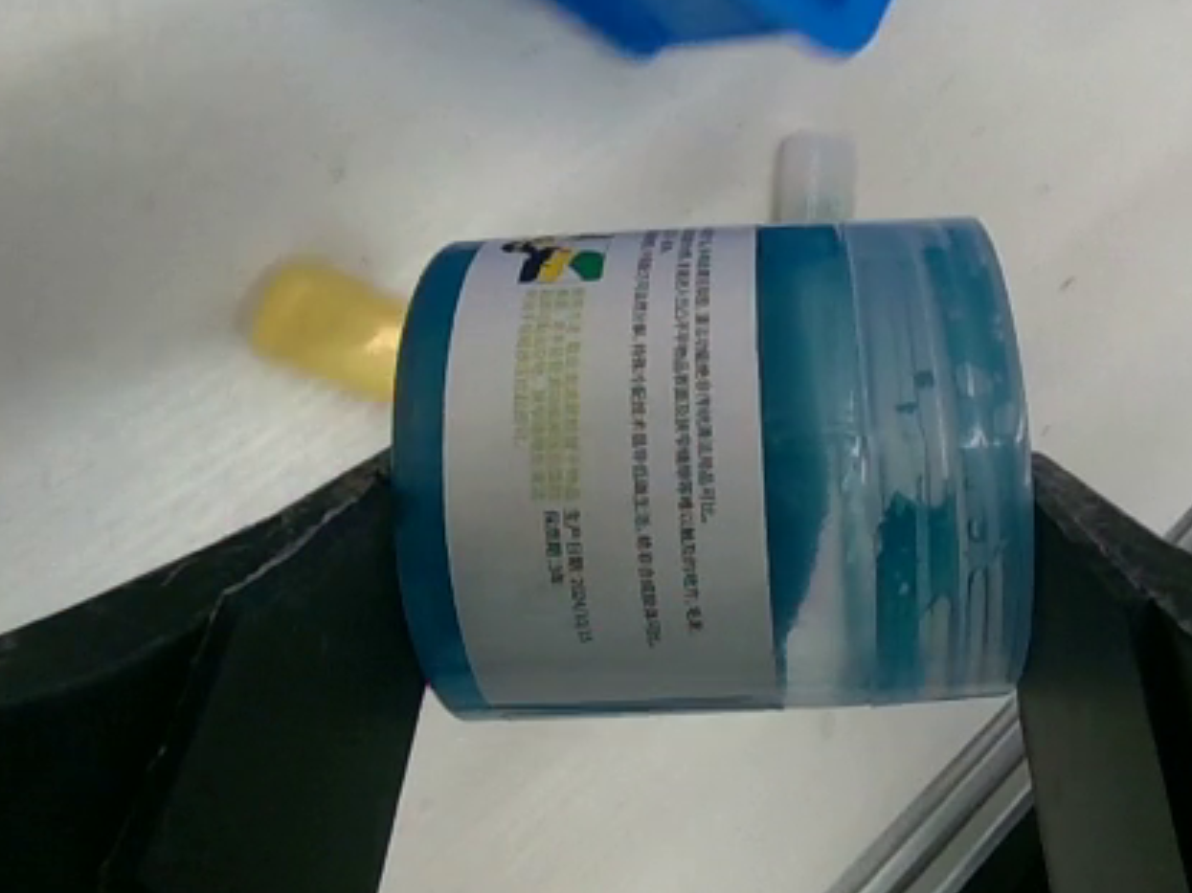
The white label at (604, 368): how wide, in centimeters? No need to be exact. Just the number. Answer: 3
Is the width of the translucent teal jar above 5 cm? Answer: yes
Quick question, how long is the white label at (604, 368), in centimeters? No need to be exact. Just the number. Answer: 6
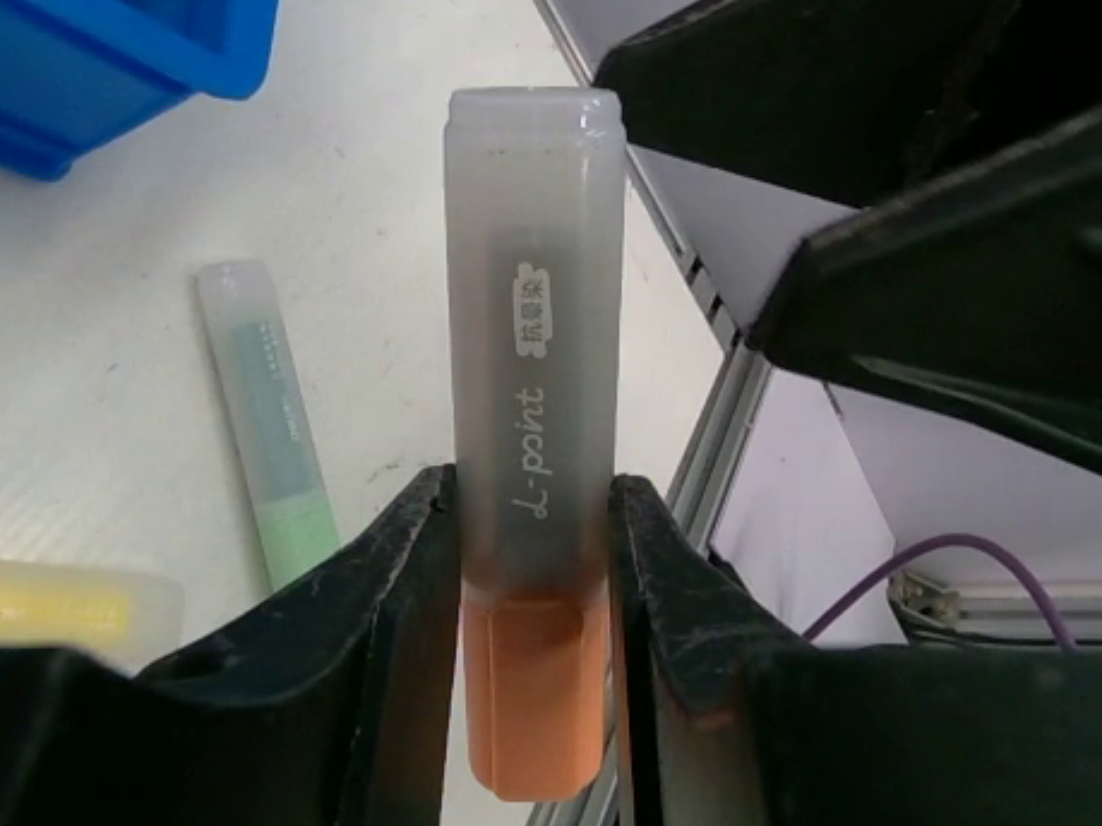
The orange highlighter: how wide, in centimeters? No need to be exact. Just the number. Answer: 2
